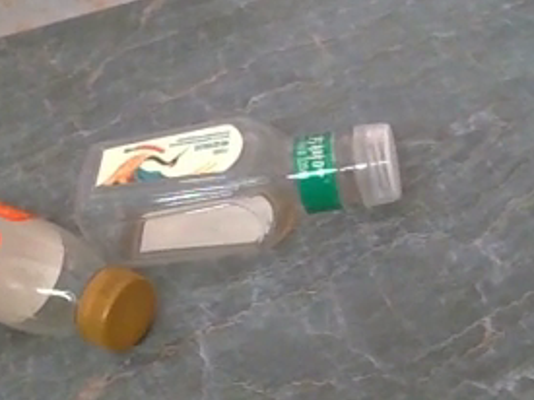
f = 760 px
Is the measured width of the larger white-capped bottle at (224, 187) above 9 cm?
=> No.
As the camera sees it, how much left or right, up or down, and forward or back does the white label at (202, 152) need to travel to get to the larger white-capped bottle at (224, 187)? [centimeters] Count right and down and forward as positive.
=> (+1.1, +1.8, -1.0)
